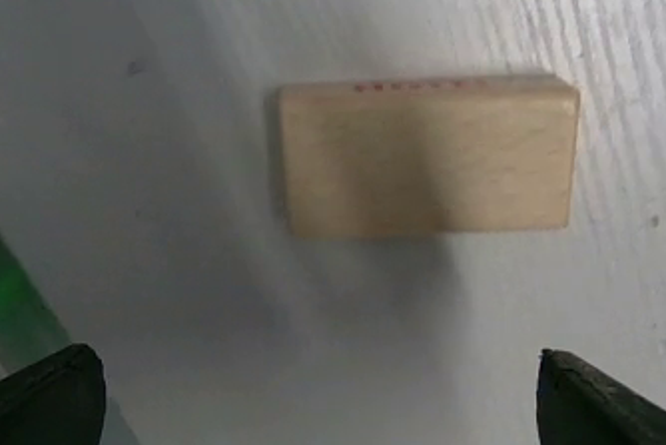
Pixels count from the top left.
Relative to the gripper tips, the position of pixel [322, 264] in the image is higher.
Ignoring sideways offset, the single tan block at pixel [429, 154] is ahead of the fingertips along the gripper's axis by 4 cm.
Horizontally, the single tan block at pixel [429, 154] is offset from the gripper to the right.
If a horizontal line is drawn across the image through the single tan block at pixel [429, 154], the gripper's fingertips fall below it.
